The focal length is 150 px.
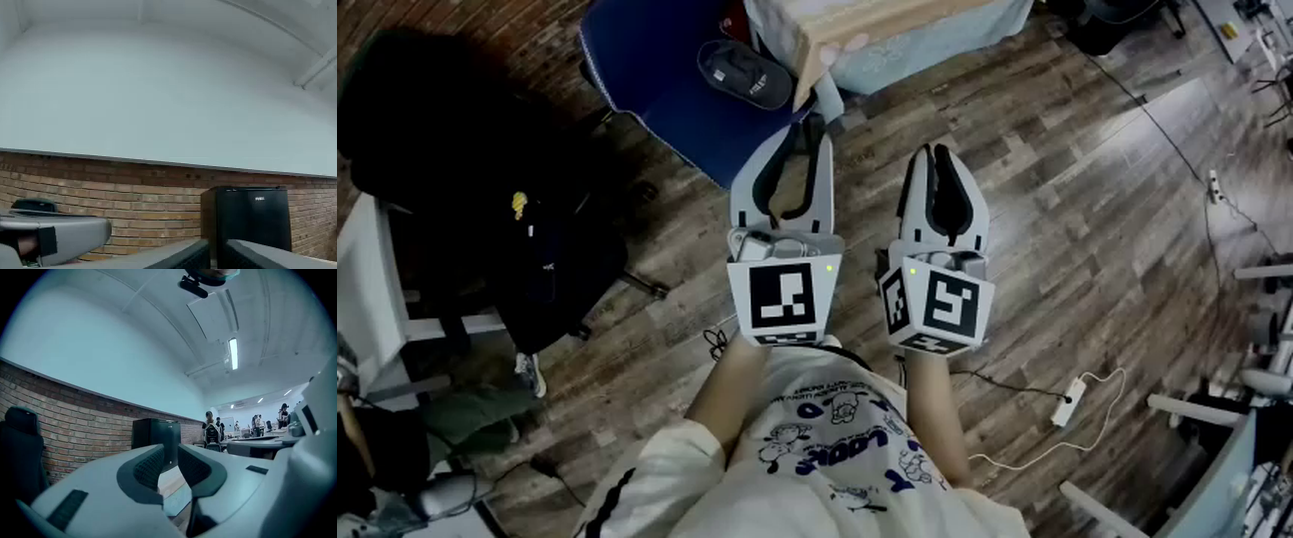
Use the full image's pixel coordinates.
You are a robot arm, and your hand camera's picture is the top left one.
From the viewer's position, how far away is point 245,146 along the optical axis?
3.617 ft

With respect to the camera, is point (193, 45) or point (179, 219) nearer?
point (179, 219)

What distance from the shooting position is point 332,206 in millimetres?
960

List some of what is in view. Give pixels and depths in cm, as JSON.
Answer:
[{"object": "black fridge", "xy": [251, 216], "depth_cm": 53.1}, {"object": "brick wall", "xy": [98, 207], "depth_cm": 95.4}]

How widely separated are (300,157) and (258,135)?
1.849 ft

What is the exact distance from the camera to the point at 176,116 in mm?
1163

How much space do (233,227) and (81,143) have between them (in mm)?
1044

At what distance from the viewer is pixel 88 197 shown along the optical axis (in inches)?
38.57

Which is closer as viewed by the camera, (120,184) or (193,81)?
(120,184)

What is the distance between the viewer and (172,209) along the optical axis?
3.189 ft

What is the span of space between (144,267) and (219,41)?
219.7 centimetres

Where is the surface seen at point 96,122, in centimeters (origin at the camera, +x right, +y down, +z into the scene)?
(-50.9, -9.6, 108.8)

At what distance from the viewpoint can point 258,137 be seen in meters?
1.157

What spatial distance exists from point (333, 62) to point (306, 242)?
228.5 cm

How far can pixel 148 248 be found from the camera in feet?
2.748

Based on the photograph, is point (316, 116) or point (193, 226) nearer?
point (193, 226)

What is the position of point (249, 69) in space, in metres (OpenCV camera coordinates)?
(0.902, -0.817, 1.584)

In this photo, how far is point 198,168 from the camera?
44.24 inches
